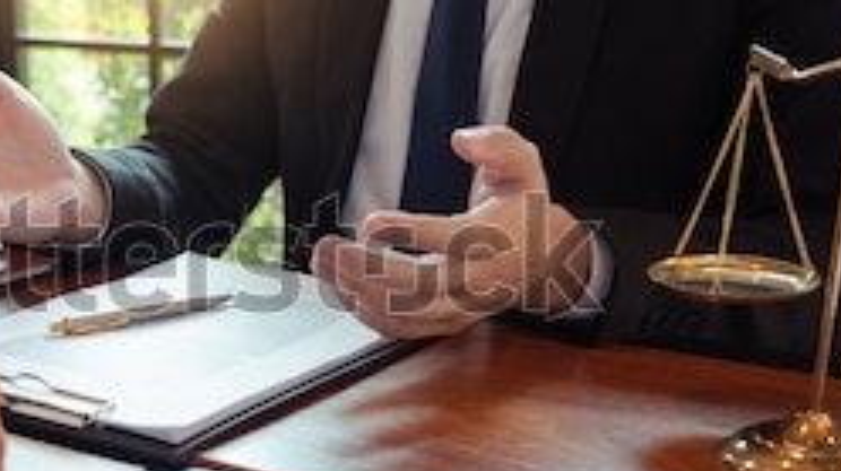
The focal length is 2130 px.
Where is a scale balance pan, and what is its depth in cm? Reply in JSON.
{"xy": [734, 279], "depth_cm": 138.9}
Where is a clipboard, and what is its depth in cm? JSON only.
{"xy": [174, 360], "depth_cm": 147.3}
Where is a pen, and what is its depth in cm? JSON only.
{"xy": [133, 316], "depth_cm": 156.0}
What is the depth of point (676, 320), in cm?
154.8
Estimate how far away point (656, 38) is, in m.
1.789
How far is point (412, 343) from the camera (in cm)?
153.8
